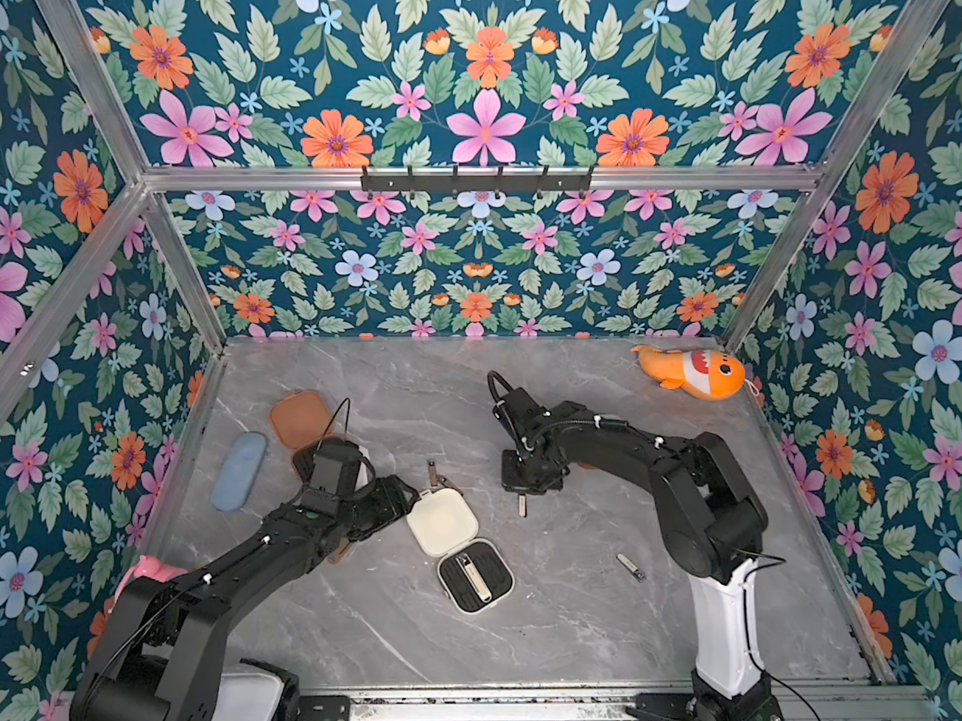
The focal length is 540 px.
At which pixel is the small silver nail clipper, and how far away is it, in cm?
(634, 571), 88.7 cm
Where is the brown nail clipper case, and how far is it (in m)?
(298, 419), 1.072 m
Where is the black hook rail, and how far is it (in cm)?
(408, 182), 94.0 cm
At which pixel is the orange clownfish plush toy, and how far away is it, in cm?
(703, 373), 106.1 cm
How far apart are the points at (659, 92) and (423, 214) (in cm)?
44.0
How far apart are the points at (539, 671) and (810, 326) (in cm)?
79.3
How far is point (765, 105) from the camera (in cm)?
86.8
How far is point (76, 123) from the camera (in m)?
0.815
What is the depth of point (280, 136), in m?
0.903
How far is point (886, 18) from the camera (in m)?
0.776
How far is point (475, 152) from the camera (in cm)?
93.2
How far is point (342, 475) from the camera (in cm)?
71.6
